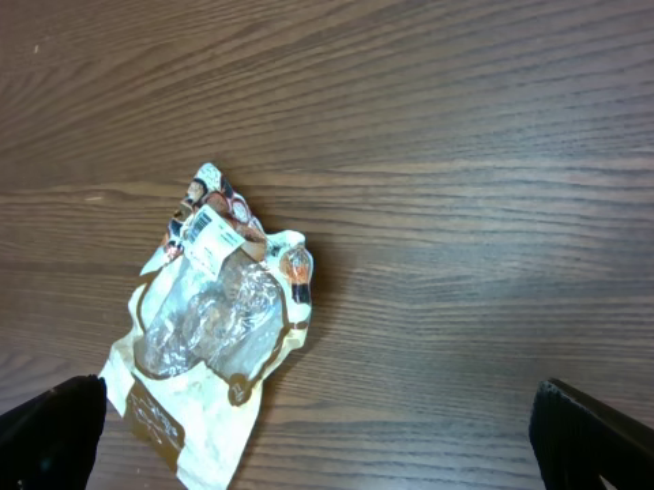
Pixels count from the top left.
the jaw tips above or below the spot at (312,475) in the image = above
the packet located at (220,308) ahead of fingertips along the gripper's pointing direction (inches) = 7.5
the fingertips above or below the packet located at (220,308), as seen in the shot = below
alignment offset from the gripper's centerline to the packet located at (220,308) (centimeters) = 6.8 left, then 9.9 down
